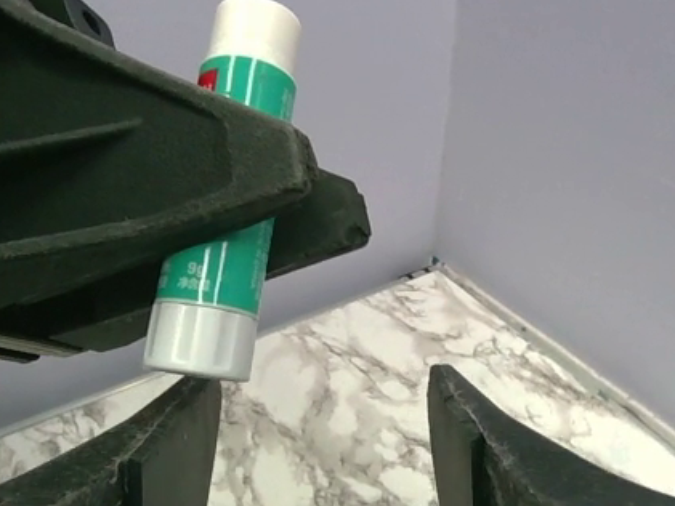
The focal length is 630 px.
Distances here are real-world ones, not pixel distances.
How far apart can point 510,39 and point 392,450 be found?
0.46 meters

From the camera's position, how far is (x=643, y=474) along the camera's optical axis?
59.3 centimetres

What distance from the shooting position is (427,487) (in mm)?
580

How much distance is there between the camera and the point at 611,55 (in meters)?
0.60

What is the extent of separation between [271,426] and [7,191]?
553 millimetres

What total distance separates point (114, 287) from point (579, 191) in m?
0.63

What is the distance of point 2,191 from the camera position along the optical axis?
0.12 meters

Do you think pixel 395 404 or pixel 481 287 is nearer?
pixel 395 404

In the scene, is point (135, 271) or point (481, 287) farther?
point (481, 287)

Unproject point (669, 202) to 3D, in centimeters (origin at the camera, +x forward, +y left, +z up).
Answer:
(59.0, -31.4, 4.8)

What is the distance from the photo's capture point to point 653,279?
24.73 inches

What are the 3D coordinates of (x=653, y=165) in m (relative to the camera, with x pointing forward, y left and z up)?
(0.594, -0.300, 0.083)

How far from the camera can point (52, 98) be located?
0.12m

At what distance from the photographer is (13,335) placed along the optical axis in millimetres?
140

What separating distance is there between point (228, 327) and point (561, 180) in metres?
0.65

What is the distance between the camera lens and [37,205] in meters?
0.12

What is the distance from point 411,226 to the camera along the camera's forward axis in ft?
2.92

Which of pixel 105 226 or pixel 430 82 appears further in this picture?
pixel 430 82

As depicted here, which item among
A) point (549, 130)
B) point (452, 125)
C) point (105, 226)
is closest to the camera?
point (105, 226)

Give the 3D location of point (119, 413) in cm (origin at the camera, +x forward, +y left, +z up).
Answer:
(65.6, 23.0, -17.1)

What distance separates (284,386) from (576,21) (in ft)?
1.58

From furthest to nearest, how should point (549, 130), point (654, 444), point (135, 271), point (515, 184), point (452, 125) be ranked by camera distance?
point (452, 125), point (515, 184), point (549, 130), point (654, 444), point (135, 271)

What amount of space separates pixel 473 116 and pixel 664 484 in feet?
1.53
